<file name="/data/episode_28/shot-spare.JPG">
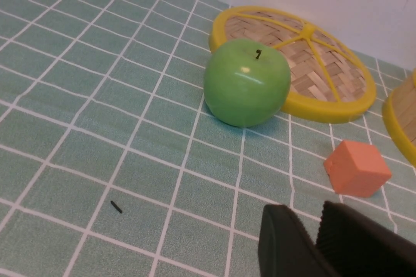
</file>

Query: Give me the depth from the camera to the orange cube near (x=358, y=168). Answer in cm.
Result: About 29.0 cm.
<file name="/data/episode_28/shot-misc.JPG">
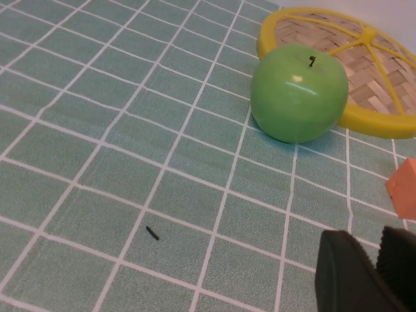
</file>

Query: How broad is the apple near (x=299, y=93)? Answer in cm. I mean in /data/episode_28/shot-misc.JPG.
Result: About 7.6 cm.
